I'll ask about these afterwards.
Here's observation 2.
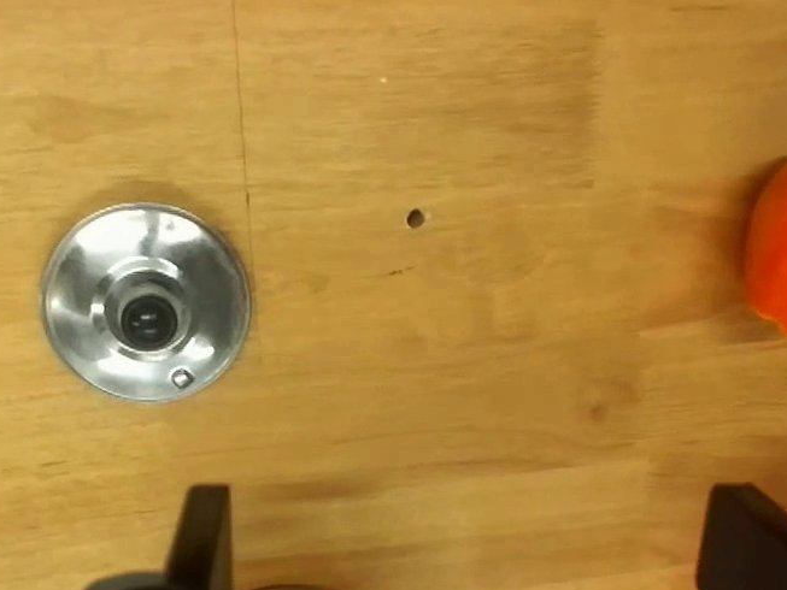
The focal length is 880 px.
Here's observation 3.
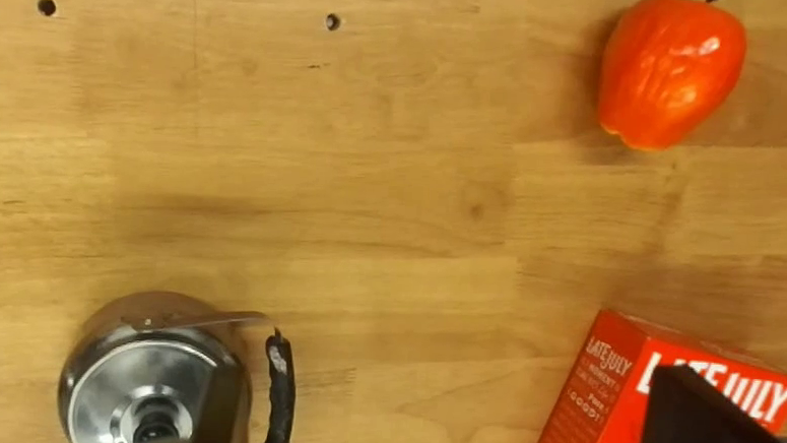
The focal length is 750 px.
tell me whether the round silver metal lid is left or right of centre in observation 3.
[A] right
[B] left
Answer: [B]
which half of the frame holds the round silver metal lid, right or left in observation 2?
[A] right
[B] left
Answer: [B]
